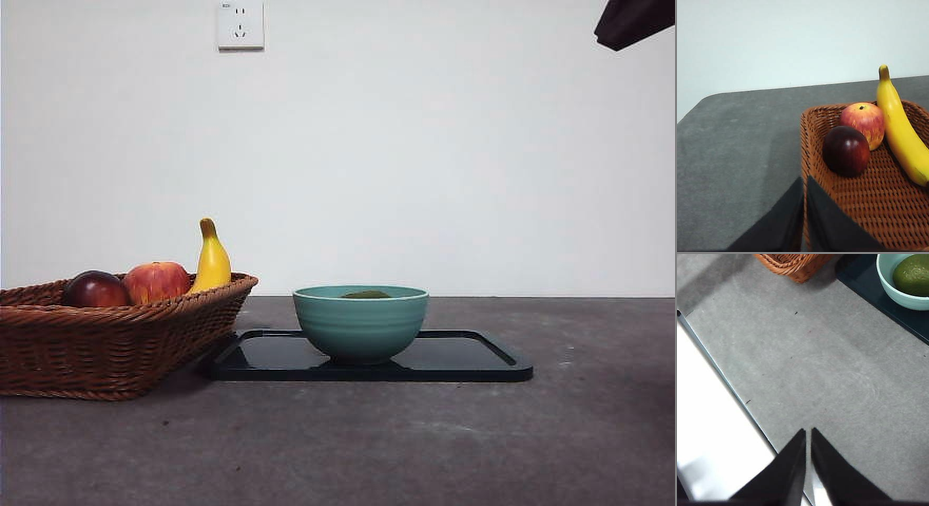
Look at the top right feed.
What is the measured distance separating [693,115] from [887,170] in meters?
0.483

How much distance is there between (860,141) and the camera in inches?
12.32

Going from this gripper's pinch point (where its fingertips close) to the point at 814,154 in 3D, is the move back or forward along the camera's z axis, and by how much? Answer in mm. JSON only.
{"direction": "forward", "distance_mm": 188}

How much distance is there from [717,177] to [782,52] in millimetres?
433

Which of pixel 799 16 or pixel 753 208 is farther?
pixel 799 16

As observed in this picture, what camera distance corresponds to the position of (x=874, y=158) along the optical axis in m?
0.368

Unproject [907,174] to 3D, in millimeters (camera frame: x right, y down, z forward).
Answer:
(135, 62, 308)

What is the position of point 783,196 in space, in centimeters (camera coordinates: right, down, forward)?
(-0.8, 2.9, 9.9)

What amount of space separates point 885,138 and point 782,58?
16.77 inches

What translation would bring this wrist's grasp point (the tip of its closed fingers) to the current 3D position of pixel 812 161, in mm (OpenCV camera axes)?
(9, 12, 160)

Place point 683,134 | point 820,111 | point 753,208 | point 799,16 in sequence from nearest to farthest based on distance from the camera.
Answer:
point 753,208, point 820,111, point 683,134, point 799,16

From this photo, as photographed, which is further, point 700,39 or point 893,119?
point 700,39

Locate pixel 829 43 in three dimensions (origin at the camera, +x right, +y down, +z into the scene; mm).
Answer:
(77, -235, 677)

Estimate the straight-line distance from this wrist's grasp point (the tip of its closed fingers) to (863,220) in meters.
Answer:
0.174

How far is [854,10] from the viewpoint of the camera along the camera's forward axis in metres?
0.639

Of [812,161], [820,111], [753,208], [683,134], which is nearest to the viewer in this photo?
[812,161]

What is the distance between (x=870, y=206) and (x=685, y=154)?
0.329m

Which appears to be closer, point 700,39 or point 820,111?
point 820,111

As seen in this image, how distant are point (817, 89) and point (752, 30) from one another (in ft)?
0.789

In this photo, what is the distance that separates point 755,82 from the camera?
719mm

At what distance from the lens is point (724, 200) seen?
12.62 inches

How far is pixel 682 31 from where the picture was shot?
646 mm

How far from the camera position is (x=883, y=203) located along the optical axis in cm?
28.5

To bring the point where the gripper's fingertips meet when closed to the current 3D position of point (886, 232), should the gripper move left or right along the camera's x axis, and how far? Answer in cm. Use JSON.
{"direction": "right", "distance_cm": 8.5}

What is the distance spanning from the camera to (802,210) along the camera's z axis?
105mm

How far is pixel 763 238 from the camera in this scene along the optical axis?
0.234 feet

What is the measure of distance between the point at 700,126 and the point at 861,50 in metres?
0.479
